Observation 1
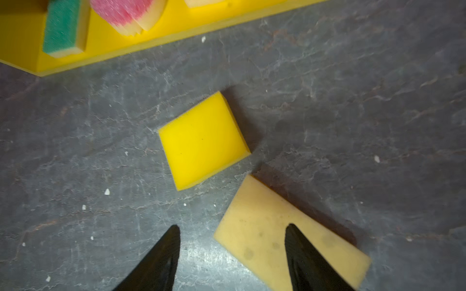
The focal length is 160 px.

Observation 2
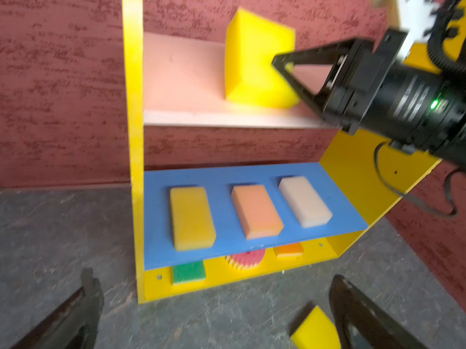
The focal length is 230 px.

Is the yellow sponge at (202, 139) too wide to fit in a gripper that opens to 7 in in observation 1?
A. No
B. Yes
A
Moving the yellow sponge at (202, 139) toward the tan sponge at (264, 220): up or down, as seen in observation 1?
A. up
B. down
B
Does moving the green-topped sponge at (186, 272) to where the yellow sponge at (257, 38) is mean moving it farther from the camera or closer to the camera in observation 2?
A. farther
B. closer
B
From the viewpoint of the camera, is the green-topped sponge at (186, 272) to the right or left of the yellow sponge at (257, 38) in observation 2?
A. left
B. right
A
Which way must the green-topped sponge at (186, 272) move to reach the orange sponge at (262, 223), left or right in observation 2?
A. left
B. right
B
